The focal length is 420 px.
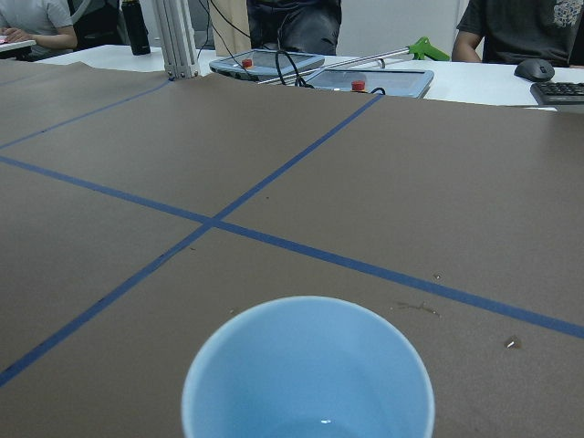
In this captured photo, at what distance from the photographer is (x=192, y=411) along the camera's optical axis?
0.426 ft

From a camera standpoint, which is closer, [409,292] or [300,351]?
[300,351]

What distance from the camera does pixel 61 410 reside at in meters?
0.222

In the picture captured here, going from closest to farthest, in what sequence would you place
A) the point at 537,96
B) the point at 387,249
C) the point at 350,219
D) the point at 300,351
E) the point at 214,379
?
the point at 214,379 < the point at 300,351 < the point at 387,249 < the point at 350,219 < the point at 537,96

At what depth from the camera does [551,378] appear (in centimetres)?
21.9

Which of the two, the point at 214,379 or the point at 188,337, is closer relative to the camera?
the point at 214,379

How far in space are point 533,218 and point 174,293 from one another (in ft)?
0.944

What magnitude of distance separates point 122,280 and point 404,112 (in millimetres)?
430

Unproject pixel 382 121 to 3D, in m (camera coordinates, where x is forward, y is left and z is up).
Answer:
(0.553, -0.119, 0.126)

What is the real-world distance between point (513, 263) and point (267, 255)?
178 millimetres

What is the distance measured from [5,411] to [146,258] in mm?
136

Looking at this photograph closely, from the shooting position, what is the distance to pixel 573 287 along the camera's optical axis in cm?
27.3

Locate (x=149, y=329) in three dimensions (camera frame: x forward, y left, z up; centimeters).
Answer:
(26.7, 9.1, -7.1)

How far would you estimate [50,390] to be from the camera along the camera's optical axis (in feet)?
0.767

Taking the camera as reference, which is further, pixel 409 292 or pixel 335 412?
pixel 409 292

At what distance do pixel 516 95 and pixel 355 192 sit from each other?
2.320 ft

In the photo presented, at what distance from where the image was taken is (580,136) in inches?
18.60

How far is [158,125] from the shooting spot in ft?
1.986

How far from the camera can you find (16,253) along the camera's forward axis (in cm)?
35.2

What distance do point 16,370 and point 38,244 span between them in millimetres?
144

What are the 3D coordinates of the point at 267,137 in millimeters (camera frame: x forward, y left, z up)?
(534, 31, 102)

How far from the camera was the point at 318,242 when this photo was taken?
1.101 feet

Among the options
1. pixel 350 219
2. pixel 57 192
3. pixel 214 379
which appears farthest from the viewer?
pixel 57 192
